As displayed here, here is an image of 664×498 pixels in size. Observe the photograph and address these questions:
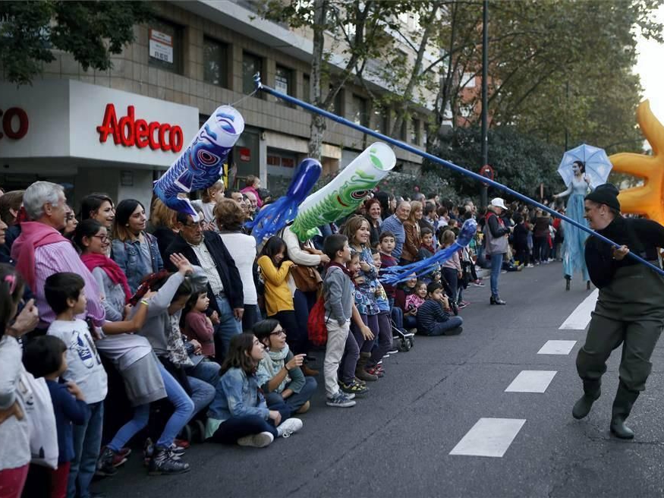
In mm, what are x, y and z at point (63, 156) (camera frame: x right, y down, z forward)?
(-5299, -1834, 17564)

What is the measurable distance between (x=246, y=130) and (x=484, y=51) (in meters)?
7.46

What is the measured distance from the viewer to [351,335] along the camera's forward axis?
8303 mm

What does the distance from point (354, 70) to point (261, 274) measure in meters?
25.4

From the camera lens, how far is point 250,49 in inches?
1008

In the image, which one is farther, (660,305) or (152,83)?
(152,83)

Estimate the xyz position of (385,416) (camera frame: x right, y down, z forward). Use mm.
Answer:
(445, 1382, 7332)

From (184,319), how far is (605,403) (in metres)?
3.57

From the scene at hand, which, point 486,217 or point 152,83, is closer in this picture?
point 486,217

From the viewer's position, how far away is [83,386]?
5.15m

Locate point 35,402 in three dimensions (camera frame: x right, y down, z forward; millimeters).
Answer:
(-1467, 760, 4404)

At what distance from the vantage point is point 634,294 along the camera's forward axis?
660 centimetres

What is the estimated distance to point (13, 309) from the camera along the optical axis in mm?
4182

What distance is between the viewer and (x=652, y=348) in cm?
658

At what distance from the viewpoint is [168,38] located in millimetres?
21646

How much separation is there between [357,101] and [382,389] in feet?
90.7

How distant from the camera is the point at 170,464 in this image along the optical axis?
5.90 metres

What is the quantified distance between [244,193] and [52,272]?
18.7ft

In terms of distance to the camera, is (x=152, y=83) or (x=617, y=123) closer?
(x=152, y=83)

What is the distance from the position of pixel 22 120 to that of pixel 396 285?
957 cm

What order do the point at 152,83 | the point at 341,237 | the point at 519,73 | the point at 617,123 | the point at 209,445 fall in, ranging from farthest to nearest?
the point at 617,123
the point at 519,73
the point at 152,83
the point at 341,237
the point at 209,445

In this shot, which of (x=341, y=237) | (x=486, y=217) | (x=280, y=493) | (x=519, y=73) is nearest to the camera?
(x=280, y=493)

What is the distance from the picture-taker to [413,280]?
1171 centimetres
